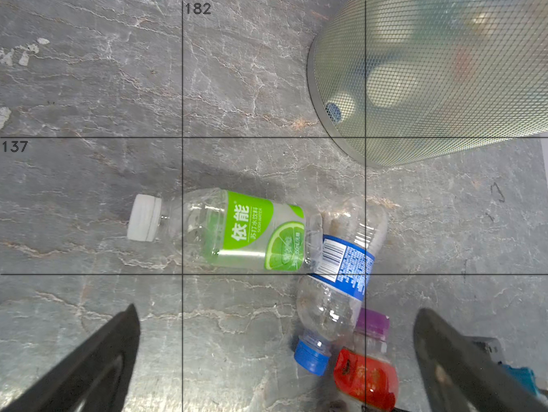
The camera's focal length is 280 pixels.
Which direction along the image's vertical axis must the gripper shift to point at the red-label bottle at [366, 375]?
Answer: Down.
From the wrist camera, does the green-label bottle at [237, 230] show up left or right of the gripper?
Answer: Left.
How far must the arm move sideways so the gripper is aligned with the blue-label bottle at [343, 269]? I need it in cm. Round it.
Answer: Right 7 cm.
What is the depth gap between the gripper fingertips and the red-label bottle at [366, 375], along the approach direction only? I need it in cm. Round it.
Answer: 8 cm.
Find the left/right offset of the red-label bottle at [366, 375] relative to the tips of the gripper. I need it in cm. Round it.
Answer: Right 9 cm.
